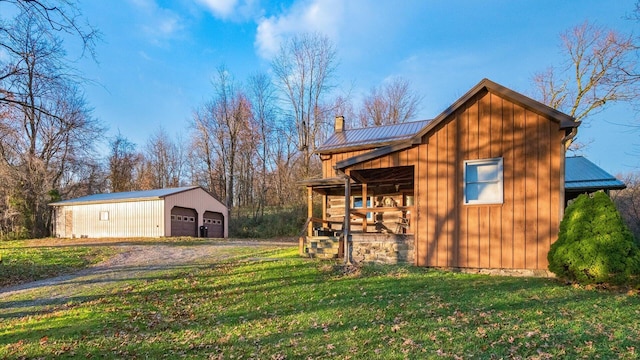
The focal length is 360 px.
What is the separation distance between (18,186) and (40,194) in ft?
9.96

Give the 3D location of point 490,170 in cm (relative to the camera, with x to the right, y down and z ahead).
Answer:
(432, -24, 902)

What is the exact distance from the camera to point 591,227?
23.8 feet

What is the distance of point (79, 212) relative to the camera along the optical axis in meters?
25.1

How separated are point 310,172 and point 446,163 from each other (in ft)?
70.4

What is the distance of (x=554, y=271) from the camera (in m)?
7.54

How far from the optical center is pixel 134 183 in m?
39.1

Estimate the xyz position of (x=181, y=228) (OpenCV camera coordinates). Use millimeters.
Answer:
(-9151, 3205, 23516)

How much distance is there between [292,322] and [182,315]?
7.41 feet

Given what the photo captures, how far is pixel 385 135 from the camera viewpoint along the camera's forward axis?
53.5ft

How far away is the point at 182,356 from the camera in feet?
15.5

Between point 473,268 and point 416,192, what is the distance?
2.34m

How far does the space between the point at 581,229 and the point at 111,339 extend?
8891 mm

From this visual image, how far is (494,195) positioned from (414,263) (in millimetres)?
2680

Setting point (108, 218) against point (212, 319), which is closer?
point (212, 319)

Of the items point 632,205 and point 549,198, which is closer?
point 549,198

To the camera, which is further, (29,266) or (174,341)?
(29,266)

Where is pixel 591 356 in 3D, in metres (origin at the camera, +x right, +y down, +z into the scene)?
(3.00, 1.95, 3.94)

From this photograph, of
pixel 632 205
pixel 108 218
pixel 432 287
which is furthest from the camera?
pixel 108 218

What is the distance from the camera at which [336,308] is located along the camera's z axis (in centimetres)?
628

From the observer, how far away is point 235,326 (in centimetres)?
578

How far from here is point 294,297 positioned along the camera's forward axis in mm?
7199

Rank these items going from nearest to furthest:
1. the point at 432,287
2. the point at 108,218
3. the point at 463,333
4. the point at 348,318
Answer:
the point at 463,333, the point at 348,318, the point at 432,287, the point at 108,218
